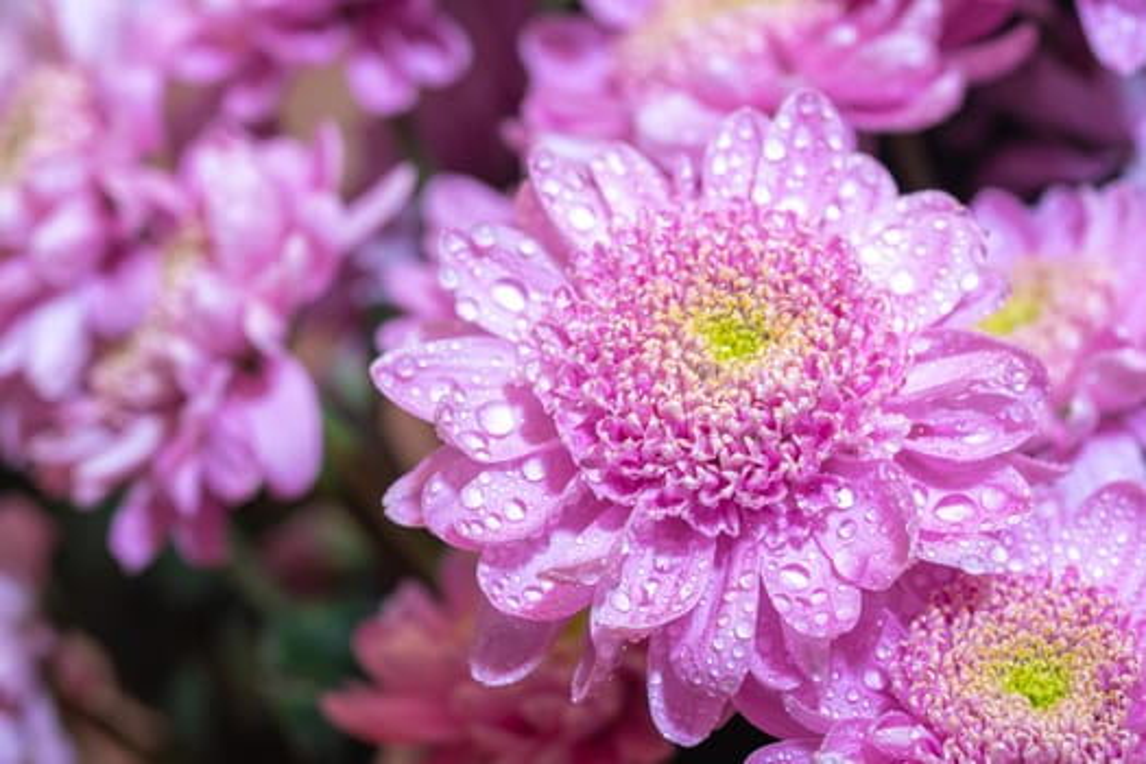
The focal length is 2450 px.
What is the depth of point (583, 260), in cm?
21.7
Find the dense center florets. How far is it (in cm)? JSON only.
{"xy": [717, 363], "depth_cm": 21.1}
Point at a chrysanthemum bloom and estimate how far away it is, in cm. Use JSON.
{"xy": [714, 400], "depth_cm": 20.9}
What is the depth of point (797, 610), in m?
0.201
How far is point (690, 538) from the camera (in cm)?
20.9
